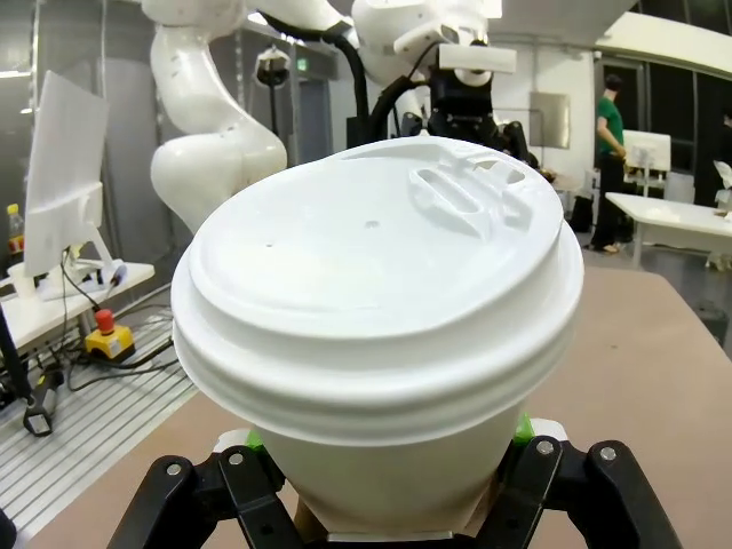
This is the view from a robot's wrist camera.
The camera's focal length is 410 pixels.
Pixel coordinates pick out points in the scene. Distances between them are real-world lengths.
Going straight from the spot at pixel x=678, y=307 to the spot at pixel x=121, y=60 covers 376 cm.
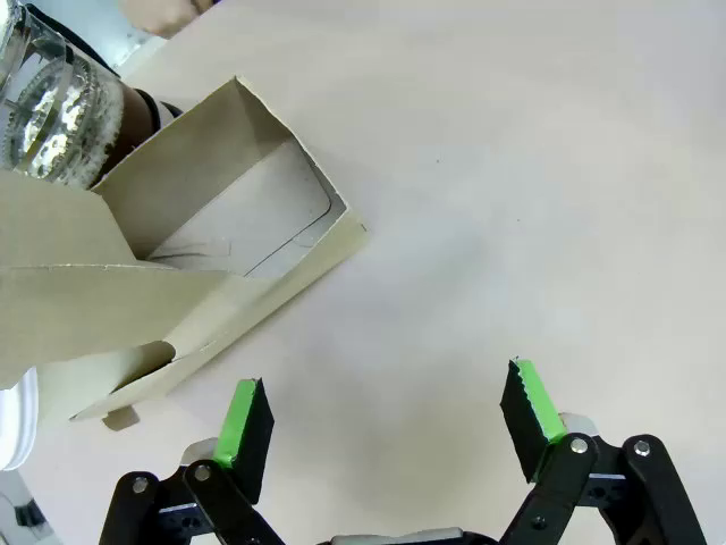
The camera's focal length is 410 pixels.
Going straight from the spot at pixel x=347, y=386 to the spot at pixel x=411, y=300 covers 6 cm.
